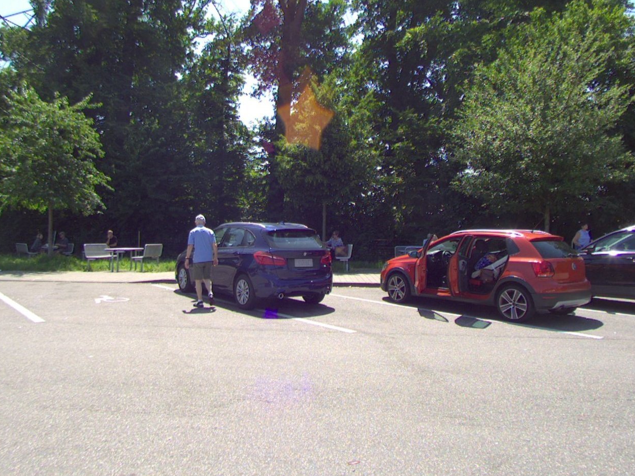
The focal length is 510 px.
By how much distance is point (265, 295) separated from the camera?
8.81 metres

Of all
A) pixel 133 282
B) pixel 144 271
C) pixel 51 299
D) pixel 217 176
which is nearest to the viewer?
pixel 51 299

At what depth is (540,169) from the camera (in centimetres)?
1806

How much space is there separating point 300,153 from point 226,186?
9.21 m

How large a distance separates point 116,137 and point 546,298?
2489 cm

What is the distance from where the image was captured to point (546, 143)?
16.8 meters

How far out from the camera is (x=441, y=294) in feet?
32.0

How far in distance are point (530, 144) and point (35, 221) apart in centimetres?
2661

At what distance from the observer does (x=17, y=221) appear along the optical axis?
28006 mm

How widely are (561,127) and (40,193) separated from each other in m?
17.1

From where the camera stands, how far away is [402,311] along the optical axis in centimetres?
923

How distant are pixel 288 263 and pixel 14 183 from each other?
12257 mm

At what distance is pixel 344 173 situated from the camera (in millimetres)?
18242

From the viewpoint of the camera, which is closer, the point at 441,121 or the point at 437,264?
the point at 437,264

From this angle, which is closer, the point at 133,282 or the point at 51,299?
the point at 51,299

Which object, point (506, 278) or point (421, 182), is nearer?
point (506, 278)

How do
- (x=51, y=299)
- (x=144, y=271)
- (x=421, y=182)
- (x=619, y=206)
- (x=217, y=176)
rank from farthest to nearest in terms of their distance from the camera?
(x=217, y=176), (x=421, y=182), (x=619, y=206), (x=144, y=271), (x=51, y=299)

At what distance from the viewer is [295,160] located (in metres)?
18.3

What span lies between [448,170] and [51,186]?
1750 centimetres

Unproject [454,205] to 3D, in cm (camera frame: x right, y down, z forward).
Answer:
(635, -147, 2444)

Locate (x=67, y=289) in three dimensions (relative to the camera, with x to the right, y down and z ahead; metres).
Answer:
(-5.78, 1.16, 11.25)

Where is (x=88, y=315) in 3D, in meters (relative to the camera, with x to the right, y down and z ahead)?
(-3.78, 1.23, 8.05)

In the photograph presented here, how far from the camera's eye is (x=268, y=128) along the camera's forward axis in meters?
29.1
